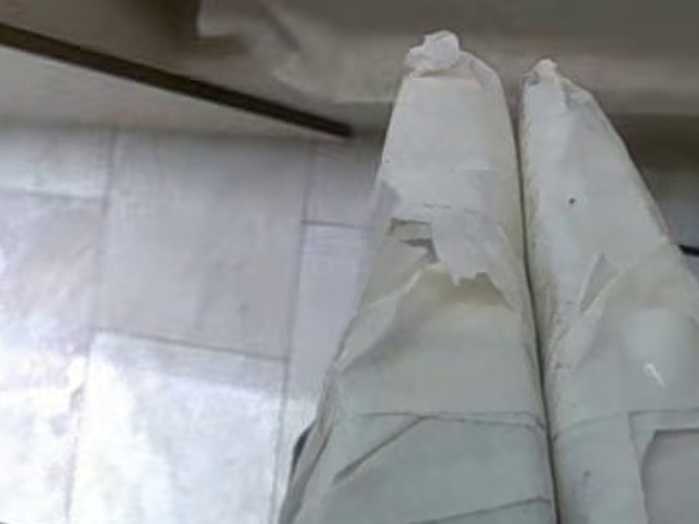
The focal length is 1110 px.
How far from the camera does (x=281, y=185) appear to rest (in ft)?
4.57

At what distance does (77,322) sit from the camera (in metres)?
1.55

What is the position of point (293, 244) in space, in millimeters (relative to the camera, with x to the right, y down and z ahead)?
(-67, -25, 1394)

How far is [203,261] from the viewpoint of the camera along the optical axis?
1452mm

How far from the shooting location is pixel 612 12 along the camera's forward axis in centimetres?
76.7

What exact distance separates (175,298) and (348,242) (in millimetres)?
264

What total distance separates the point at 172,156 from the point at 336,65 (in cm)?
57.1

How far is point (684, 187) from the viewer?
1198 millimetres

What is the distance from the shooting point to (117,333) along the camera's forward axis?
1.52 metres

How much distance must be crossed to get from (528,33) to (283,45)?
0.737 feet

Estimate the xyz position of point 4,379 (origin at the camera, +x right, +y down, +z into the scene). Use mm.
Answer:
(-482, 160, 1612)

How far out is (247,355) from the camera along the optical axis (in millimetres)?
1425

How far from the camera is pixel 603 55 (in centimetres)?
82.1

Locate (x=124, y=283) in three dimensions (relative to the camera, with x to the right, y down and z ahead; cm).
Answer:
(-29.7, 2.5, 151.0)

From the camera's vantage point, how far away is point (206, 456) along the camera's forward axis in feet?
4.79
